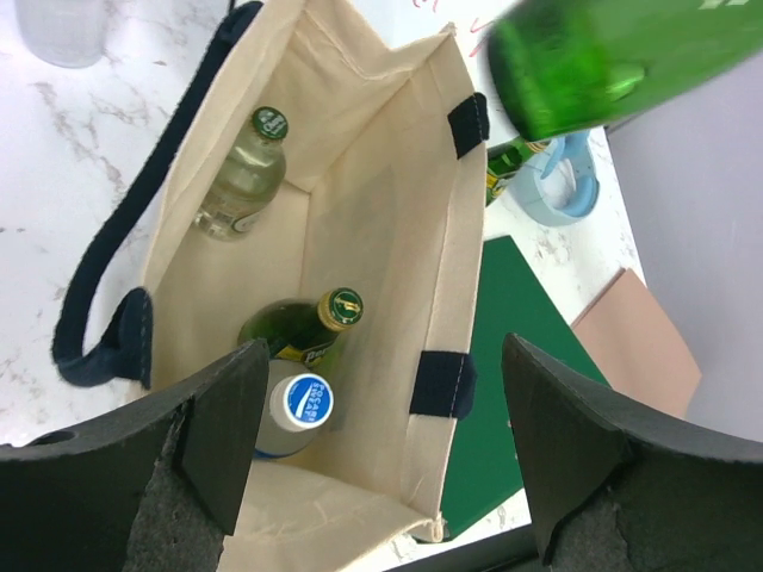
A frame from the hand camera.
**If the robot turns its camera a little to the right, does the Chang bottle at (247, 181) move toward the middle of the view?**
No.

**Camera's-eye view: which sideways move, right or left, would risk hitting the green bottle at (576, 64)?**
Right.

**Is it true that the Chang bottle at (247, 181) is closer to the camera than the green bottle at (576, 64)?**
No.

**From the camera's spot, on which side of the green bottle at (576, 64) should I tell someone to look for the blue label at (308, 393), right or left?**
Left.

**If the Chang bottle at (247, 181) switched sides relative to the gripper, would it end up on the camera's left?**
No.

